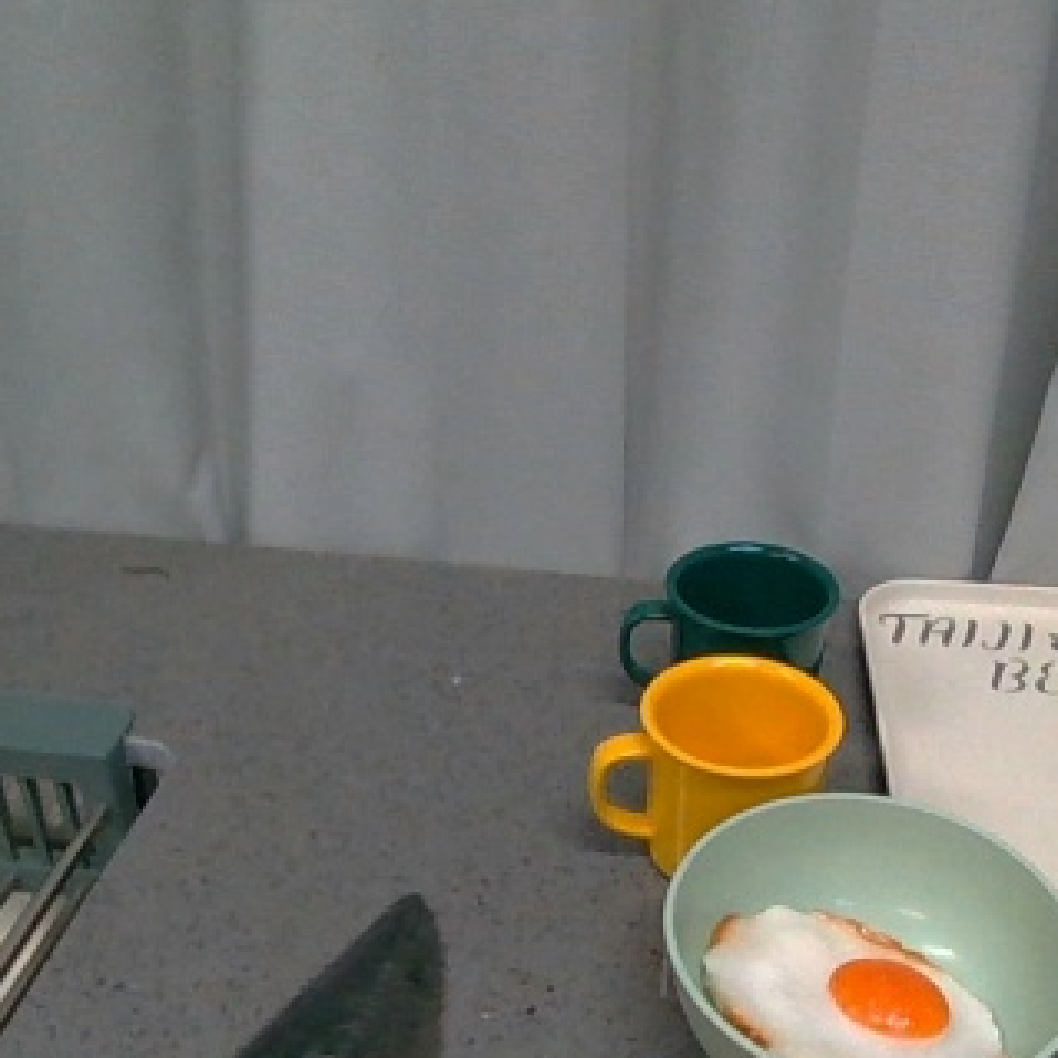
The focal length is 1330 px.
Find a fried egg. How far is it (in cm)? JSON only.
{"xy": [854, 1003], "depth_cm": 43.5}
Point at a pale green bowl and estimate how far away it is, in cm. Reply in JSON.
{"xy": [893, 860], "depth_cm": 47.7}
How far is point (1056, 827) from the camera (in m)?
0.56
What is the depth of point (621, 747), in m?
0.50
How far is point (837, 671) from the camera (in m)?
0.66
